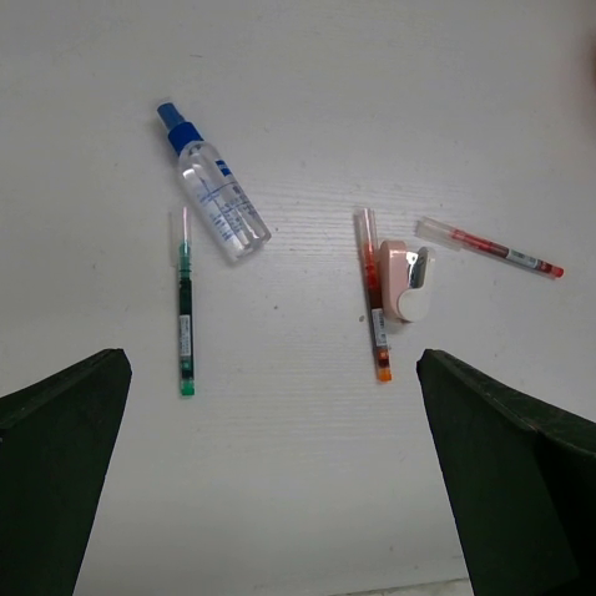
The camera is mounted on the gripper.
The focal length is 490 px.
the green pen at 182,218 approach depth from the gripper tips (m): 0.203
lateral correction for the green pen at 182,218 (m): left: 0.077
